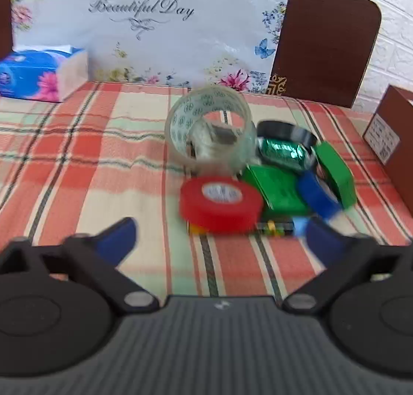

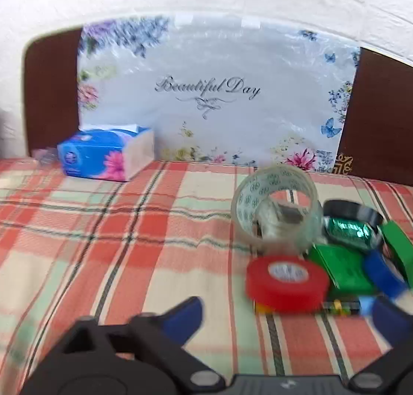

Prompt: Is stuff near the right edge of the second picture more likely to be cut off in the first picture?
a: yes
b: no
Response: b: no

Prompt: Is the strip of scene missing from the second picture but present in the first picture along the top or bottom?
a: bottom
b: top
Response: a: bottom

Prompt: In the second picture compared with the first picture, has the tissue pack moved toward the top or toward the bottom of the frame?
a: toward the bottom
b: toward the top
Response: a: toward the bottom

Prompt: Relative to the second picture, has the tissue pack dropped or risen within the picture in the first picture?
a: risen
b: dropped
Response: a: risen

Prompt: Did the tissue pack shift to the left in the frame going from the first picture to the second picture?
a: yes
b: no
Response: b: no

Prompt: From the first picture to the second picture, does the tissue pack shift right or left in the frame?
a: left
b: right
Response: b: right

